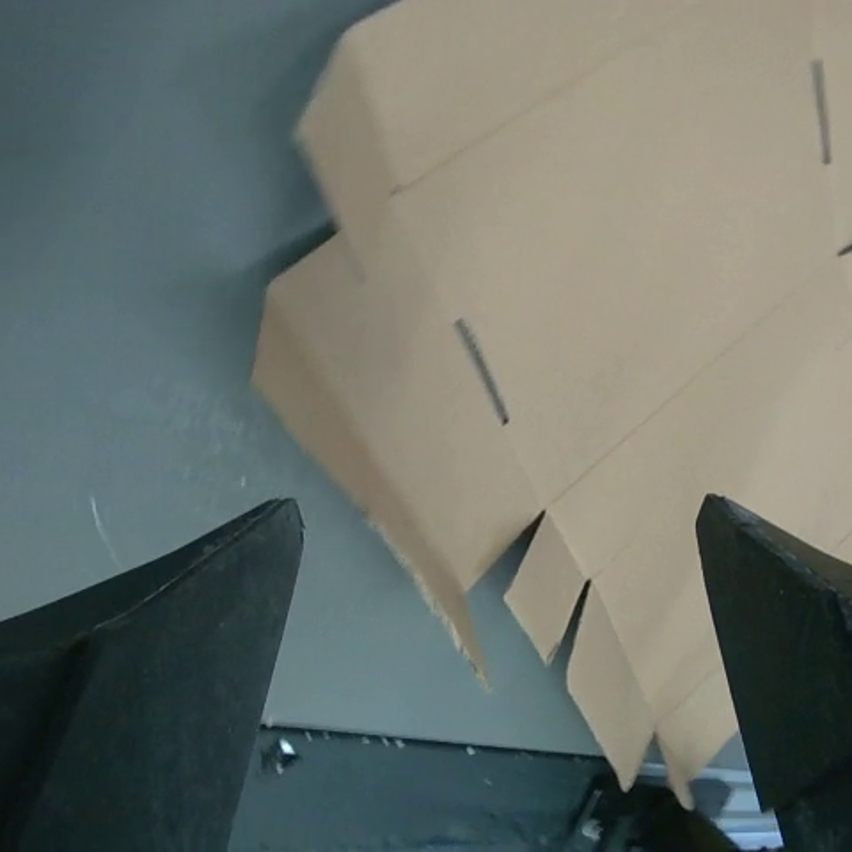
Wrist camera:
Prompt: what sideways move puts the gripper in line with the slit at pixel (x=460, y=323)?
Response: 1.6 cm to the left

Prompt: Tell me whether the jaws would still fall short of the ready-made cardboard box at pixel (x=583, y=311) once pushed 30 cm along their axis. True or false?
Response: false

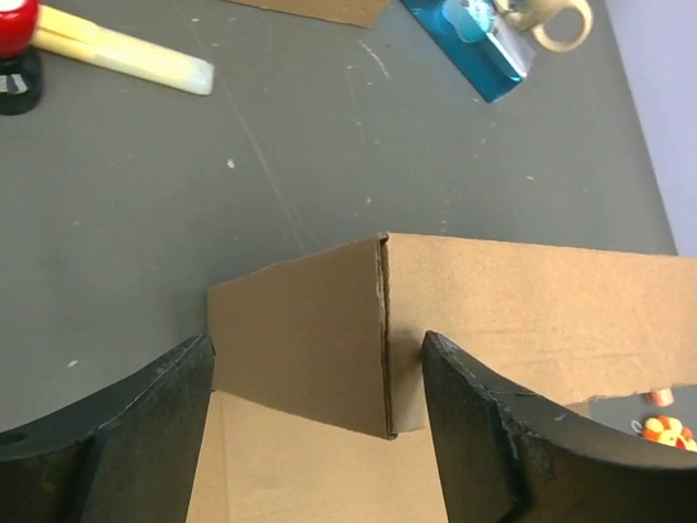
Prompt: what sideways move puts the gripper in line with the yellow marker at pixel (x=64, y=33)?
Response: 14.5 cm to the left

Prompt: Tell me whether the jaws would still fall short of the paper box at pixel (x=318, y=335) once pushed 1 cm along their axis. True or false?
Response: true

